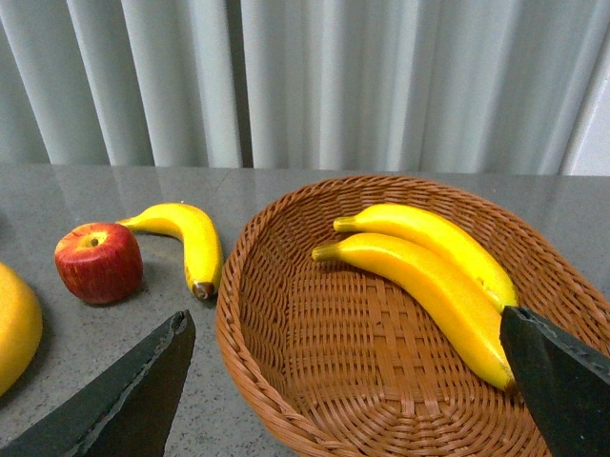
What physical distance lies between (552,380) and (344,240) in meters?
0.294

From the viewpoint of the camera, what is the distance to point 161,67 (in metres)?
0.577

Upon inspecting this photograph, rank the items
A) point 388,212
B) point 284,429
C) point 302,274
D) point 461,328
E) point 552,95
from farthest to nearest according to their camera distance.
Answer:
point 552,95 > point 388,212 > point 302,274 > point 461,328 > point 284,429

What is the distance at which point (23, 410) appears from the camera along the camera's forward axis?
25.2 cm

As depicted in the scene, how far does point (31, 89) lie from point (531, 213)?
771mm

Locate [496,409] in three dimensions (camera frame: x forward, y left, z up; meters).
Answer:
(0.238, -0.121, -0.112)

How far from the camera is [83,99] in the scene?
24.95 inches

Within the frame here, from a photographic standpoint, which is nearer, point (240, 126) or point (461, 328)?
point (461, 328)

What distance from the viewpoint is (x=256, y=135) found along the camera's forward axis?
62.6 cm

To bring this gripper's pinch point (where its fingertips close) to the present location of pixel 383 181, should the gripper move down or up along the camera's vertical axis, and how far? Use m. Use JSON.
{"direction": "up", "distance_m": 0.080}

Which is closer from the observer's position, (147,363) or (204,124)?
(147,363)

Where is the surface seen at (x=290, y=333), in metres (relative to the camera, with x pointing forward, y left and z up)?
(0.298, 0.012, -0.079)

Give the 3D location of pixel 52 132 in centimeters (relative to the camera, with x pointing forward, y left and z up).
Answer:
(64.2, 43.1, 17.2)

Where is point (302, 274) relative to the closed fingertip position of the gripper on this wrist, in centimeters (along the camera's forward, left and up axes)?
(26.6, 1.1, -1.8)

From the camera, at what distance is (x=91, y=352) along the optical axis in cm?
29.5

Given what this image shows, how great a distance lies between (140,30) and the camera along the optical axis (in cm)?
54.3

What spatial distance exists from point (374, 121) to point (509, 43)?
0.214 meters

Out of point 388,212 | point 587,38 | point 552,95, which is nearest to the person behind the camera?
point 388,212

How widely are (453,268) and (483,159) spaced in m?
0.381

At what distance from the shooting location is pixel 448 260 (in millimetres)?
334

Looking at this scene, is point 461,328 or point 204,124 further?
point 204,124

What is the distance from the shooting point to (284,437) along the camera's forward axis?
0.556ft

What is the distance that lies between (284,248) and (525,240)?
0.213m

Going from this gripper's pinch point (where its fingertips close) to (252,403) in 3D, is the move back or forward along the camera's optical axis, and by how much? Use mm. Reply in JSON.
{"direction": "forward", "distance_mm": 83}

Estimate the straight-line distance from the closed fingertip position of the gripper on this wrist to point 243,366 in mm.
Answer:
116

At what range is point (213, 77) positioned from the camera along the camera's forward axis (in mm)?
577

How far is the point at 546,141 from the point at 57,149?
81.8cm
